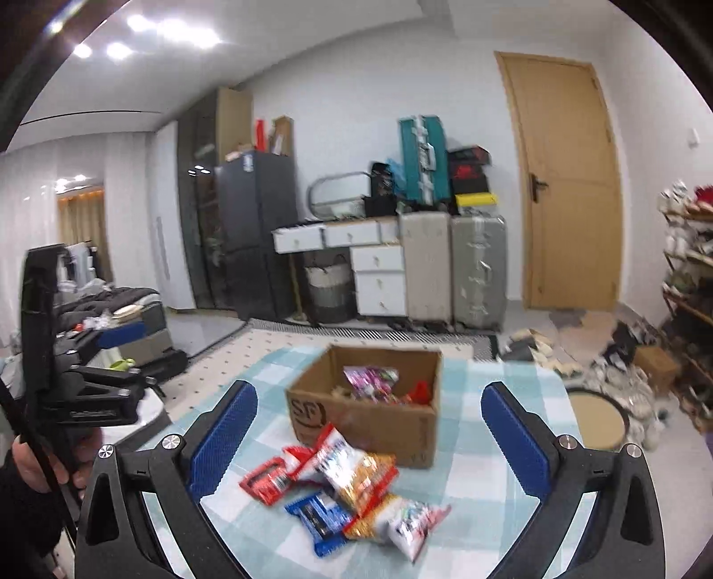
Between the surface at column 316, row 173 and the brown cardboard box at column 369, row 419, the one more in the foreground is the brown cardboard box at column 369, row 419.
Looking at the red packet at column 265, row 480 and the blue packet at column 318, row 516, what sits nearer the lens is the blue packet.
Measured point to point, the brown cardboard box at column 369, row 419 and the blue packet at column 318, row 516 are 0.16 meters apart.
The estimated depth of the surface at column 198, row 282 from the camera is 3.13 meters.
